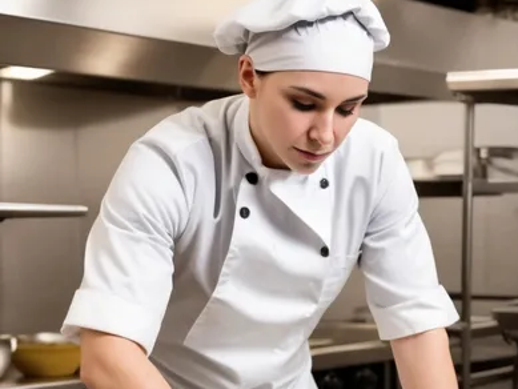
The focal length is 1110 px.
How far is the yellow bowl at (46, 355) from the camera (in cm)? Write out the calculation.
Edges: (12, 355), (80, 355)
True size ≈ 14.2 cm
Apparent size = 80 − 12 = 68 px
Depth = focal length × true size ÷ apparent size = 1110 × 14.2 ÷ 68 = 231.8 cm
